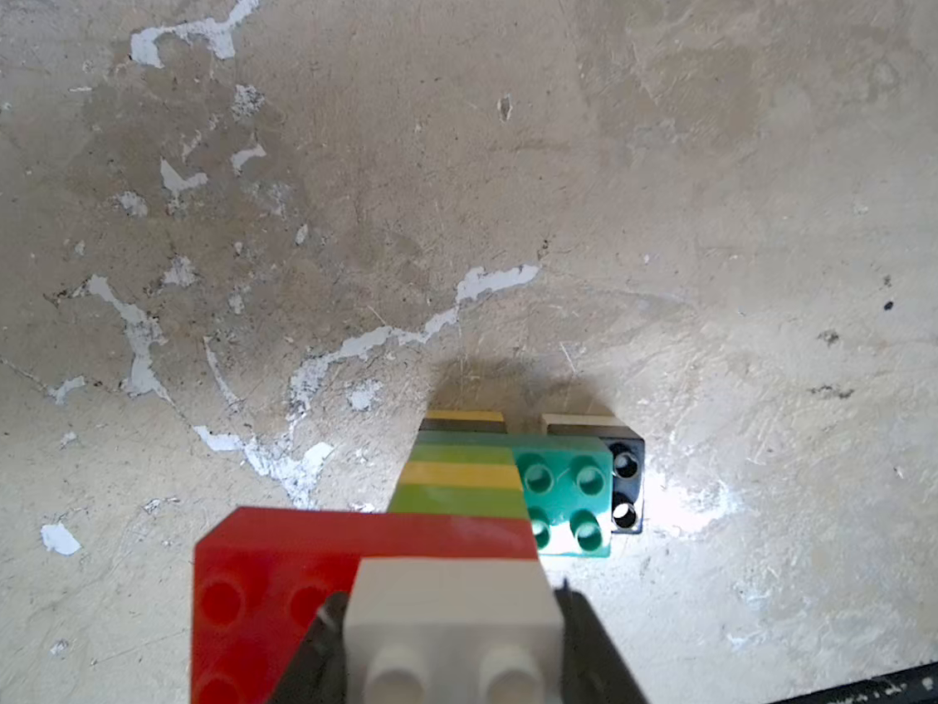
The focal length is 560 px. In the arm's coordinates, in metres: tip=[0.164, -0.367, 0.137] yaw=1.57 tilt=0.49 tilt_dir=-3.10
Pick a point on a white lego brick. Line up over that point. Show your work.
White lego brick: at (451, 624)
Where the gripper would land: (460, 625)
Error right in the picture: about 0.000 m
Error up in the picture: about 0.010 m
Picture right, in the arm's axes = (cos(yaw), sin(yaw)) = (cos(1.57), sin(1.57)) = (0.001, 1.000)
Picture up, in the arm's axes = (-sin(yaw), cos(yaw)) = (-1.000, 0.001)
Move = error right * picture right + error up * picture up = 0.000 * (0.001, 1.000) + 0.010 * (-1.000, 0.001) = (-0.010, 0.000) m
Goal = tip + move = (0.164, -0.367) + (-0.010, 0.000) = (0.154, -0.367) m
Distance to move = sqrt((-0.010)^2 + 0.000^2) = 0.010 m
Lined up already (within 0.02 m)? 0.010 < 0.02, so yes
